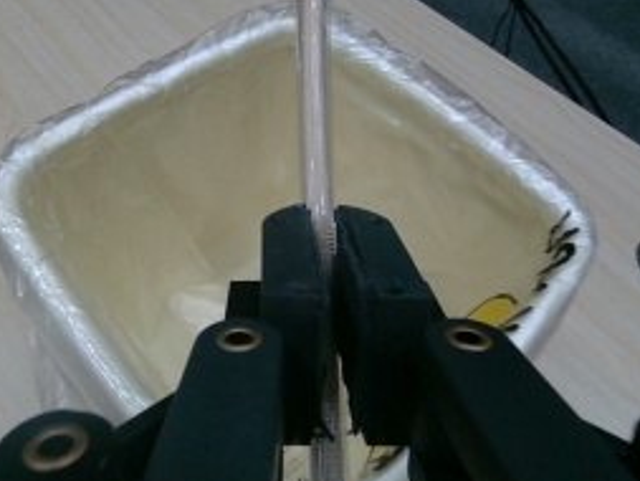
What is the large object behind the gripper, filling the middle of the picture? A bin with a plastic liner
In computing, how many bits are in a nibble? Four bits
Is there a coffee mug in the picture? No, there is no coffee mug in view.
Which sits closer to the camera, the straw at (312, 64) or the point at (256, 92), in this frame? the straw at (312, 64)
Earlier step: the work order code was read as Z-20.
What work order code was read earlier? The work order code was Z-20.
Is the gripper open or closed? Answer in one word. Closed
